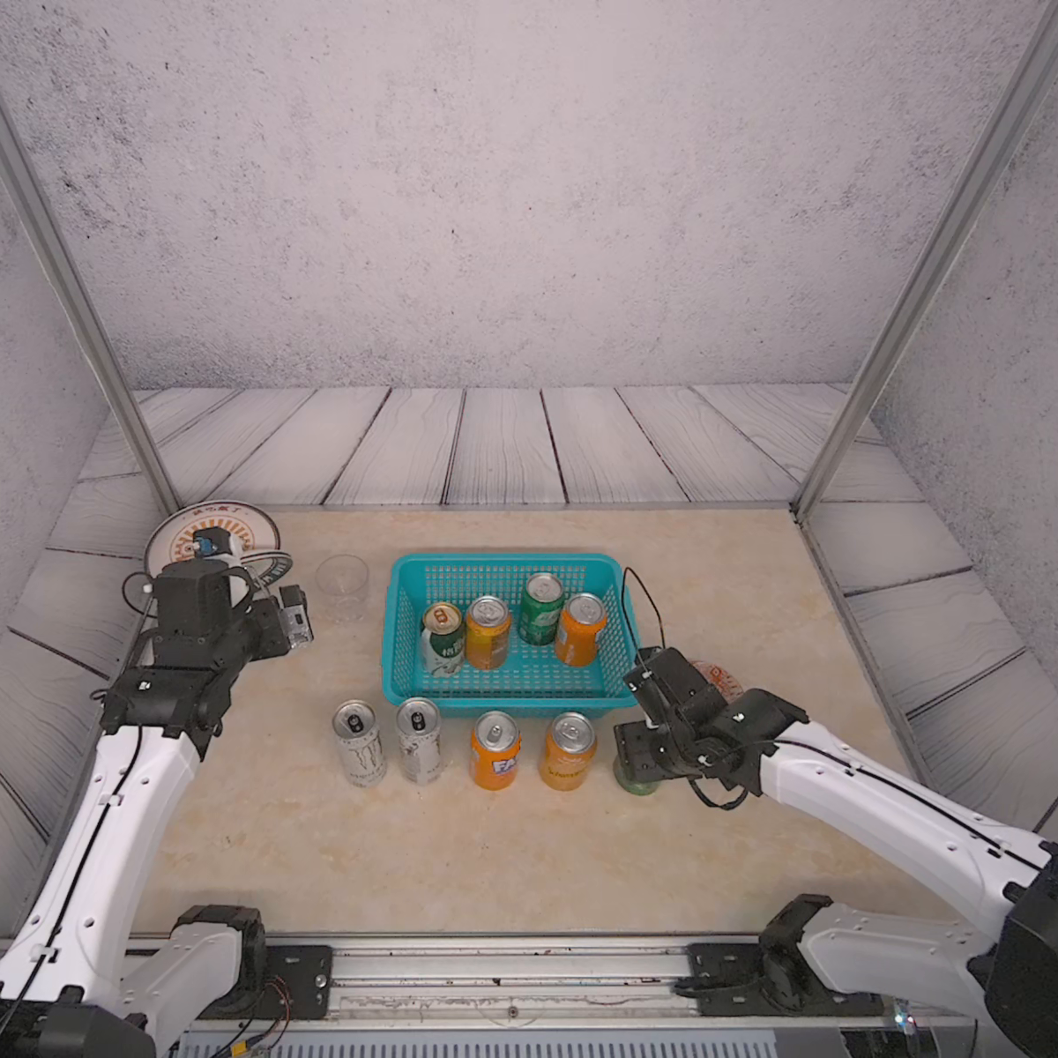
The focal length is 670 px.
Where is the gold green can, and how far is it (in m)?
(443, 661), 0.962 m
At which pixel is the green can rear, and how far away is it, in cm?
(541, 606), 96.4 cm
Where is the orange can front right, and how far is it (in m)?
(569, 747), 0.822 m
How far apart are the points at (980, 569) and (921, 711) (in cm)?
23.7
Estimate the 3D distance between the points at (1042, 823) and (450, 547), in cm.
86.5
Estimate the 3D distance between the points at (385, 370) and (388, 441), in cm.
13.7
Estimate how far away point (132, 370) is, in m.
1.053
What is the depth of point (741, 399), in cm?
109.8
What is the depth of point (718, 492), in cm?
125.3
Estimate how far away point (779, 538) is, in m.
1.202
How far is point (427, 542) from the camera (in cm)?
119.1
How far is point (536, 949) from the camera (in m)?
0.775
